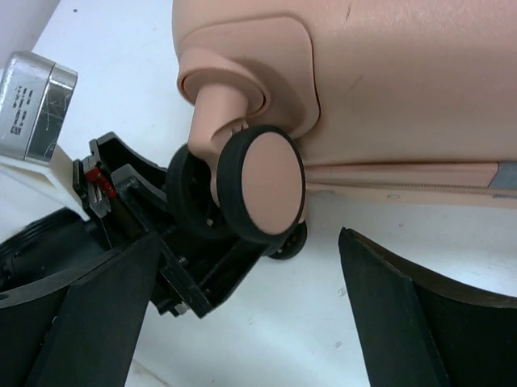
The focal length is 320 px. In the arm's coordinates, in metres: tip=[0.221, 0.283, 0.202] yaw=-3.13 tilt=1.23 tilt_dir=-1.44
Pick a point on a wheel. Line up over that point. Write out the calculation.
Wheel: at (262, 185)
Going straight down, the gripper lands at: (314, 273)
Gap right in the picture: about 0.008 m (measured in the arm's xy plane; from this camera angle, the point appears left of the landing spot)
Gap up in the picture: about 0.023 m
Picture right, in the arm's axes = (cos(yaw), sin(yaw)) = (cos(-3.13), sin(-3.13)) = (-1.000, -0.012)
Picture up, in the arm's axes = (-sin(yaw), cos(yaw)) = (0.012, -1.000)
Move = gap right * picture right + gap up * picture up = 0.008 * (-1.000, -0.012) + 0.023 * (0.012, -1.000) = (-0.008, -0.023) m
Target = tip + move = (0.221, 0.283) + (-0.008, -0.023) = (0.213, 0.260) m
Length of the move = sqrt((-0.008)^2 + (-0.023)^2) = 0.024 m
Lined up before the move (within 0.02 m)? 0.024 >= 0.02, so no
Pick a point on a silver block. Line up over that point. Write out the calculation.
Silver block: at (32, 109)
Going straight down, the gripper lands at: (314, 273)
Gap right in the picture: about -0.076 m
Gap up in the picture: about 0.049 m
Picture right, in the arm's axes = (cos(yaw), sin(yaw)) = (cos(-3.13), sin(-3.13)) = (-1.000, -0.012)
Picture up, in the arm's axes = (-sin(yaw), cos(yaw)) = (0.012, -1.000)
Move = gap right * picture right + gap up * picture up = -0.076 * (-1.000, -0.012) + 0.049 * (0.012, -1.000) = (0.077, -0.048) m
Target = tip + move = (0.221, 0.283) + (0.077, -0.048) = (0.298, 0.235) m
Length of the move = sqrt(0.077^2 + (-0.048)^2) = 0.091 m
Lined up before the move (within 0.02 m)? 0.091 >= 0.02, so no
